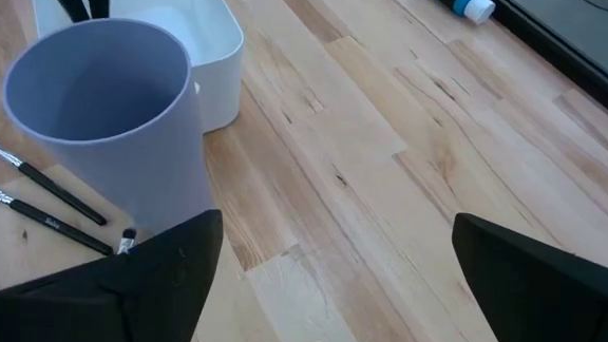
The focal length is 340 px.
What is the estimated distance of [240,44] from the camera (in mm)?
238

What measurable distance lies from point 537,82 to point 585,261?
37.1 cm

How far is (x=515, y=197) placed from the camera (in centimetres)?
29.0

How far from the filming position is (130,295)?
0.202ft

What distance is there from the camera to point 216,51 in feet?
1.092

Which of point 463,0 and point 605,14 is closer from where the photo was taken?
point 463,0

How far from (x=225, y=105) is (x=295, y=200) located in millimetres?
95

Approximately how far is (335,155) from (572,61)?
0.300m

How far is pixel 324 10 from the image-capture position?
39.7 cm

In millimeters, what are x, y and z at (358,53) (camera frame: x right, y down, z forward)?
(58, -126, 364)

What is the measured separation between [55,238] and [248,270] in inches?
5.40

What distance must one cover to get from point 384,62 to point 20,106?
31.0 centimetres

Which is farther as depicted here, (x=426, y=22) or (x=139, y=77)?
(x=426, y=22)

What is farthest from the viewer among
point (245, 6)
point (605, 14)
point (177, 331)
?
point (605, 14)

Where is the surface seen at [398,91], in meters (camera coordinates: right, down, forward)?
(0.095, -0.080, 0.341)

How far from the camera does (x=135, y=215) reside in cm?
21.0

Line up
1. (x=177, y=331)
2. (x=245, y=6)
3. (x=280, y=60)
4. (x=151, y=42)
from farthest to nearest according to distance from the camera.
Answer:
(x=245, y=6) > (x=280, y=60) > (x=151, y=42) > (x=177, y=331)

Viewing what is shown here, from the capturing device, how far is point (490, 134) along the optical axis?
0.323 metres

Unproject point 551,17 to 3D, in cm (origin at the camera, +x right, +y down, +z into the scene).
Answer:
(145.4, -90.2, 196.2)

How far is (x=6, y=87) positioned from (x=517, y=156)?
36.5cm

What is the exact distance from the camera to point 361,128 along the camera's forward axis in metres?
0.312

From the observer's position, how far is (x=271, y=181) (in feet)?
0.909

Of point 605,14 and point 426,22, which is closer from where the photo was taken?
point 426,22
